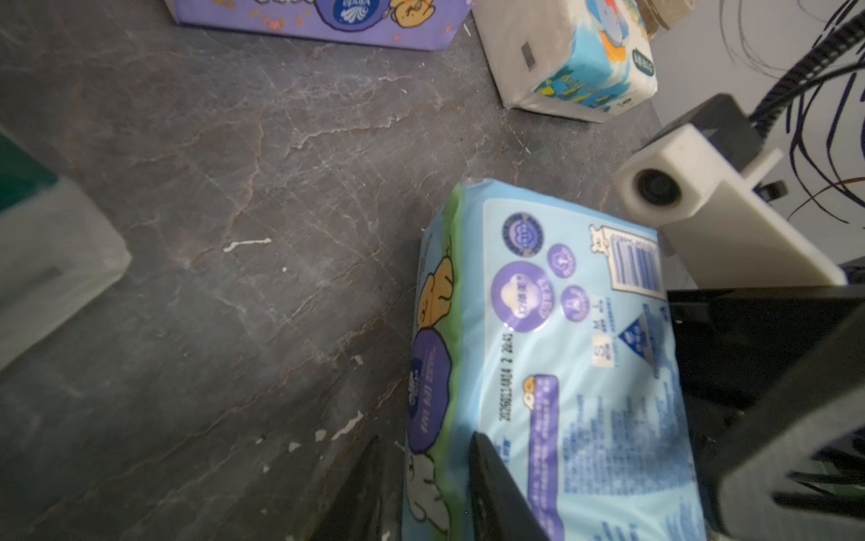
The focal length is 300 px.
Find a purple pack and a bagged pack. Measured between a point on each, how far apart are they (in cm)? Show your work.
Purple pack: pixel (389, 23), depth ≈ 14.7 cm
Bagged pack: pixel (545, 348), depth ≈ 10.4 cm
Gap across the image ≈ 15.0 cm
Depth gap = 14.7 - 10.4 = 4.3 cm
Total distance = √(gap across the image² + depth gap²) = √(15.0² + 4.3²) = 15.6 cm
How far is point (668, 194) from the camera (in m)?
0.135
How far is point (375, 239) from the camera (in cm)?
14.0
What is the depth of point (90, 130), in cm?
9.3
